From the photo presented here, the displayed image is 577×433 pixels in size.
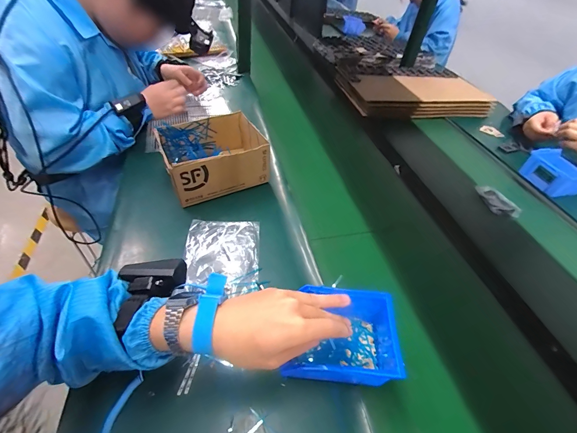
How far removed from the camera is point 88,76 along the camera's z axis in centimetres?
64.8

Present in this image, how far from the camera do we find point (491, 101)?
3.140ft

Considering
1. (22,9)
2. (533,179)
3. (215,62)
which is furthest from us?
(215,62)

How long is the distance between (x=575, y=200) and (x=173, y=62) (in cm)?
118.9

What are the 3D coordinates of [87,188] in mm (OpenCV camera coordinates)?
(-538, -74, 772)

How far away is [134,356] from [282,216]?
0.369 meters

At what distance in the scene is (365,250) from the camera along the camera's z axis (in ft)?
1.844

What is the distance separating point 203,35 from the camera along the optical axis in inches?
29.18

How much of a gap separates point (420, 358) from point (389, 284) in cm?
12.9

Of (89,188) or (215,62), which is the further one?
(215,62)

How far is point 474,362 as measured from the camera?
45.9 centimetres

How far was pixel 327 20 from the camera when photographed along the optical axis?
1.806m

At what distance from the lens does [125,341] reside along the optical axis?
0.923 feet

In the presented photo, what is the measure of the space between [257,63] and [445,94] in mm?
660

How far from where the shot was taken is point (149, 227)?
22.27 inches

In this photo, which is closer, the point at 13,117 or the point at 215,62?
the point at 13,117

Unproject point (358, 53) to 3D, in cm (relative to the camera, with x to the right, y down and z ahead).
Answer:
(31.0, -72.1, 127.3)

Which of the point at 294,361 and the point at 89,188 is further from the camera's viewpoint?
the point at 89,188

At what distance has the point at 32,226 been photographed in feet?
4.470

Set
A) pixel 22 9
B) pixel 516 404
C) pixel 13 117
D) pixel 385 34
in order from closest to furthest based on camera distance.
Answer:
pixel 516 404 < pixel 22 9 < pixel 13 117 < pixel 385 34

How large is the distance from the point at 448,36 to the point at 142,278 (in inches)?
70.81

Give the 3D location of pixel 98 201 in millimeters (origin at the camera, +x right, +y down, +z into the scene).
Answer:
(-516, -40, 781)

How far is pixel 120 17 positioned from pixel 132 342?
0.722m
